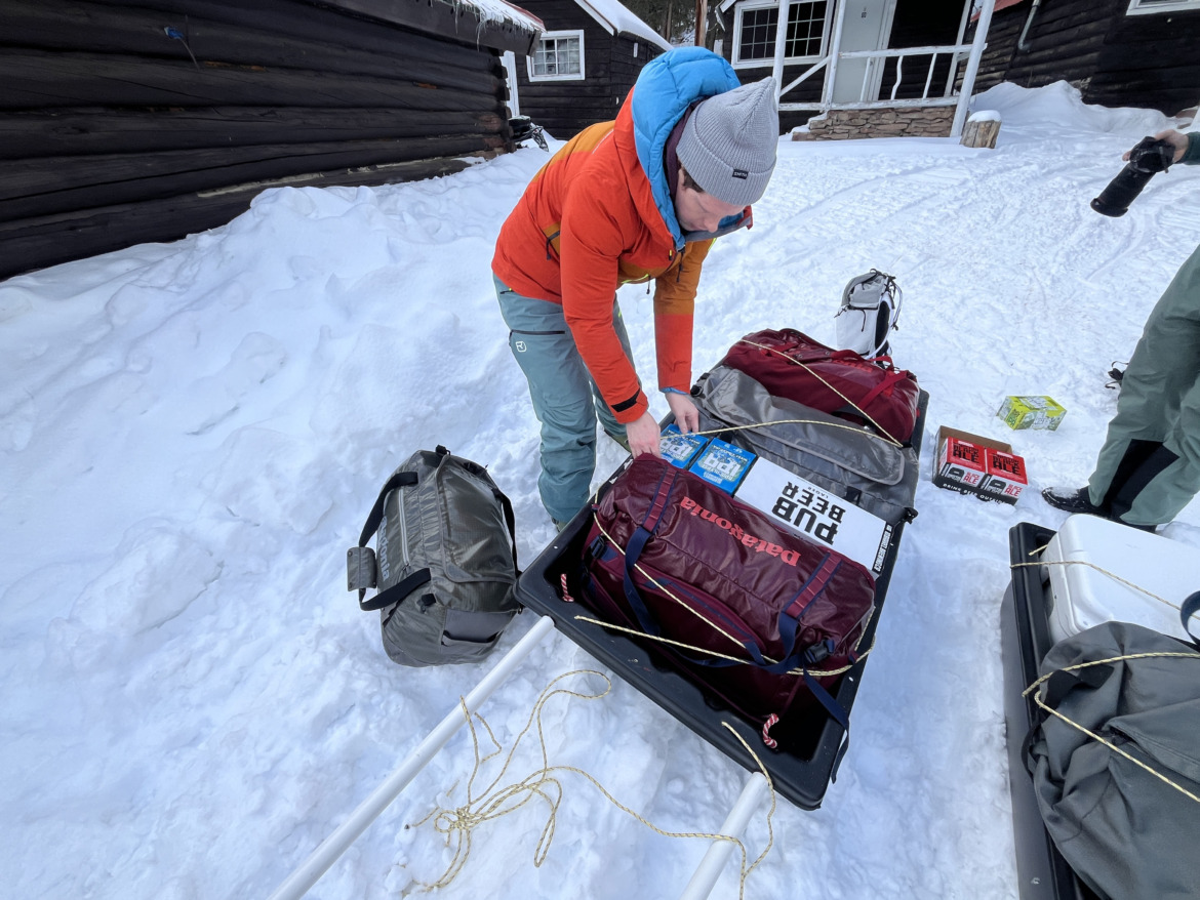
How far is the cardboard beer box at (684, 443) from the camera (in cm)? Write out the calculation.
Opposite edges: (662, 430), (704, 446)
True span ≈ 18.1 cm
Apparent span = √((704 − 662)² + (446 − 430)²) = 45 px
Focal length ≈ 500 px
Depth = focal length × true span / apparent span = 500 × 18.1 / 45 = 201.1 cm
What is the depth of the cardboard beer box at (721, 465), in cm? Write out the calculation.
Opposite edges: (701, 451), (745, 476)
True span ≈ 19.4 cm
Apparent span = √((745 − 701)² + (476 − 451)²) = 51 px
Depth = focal length × true span / apparent span = 500 × 19.4 / 51 = 190.2 cm
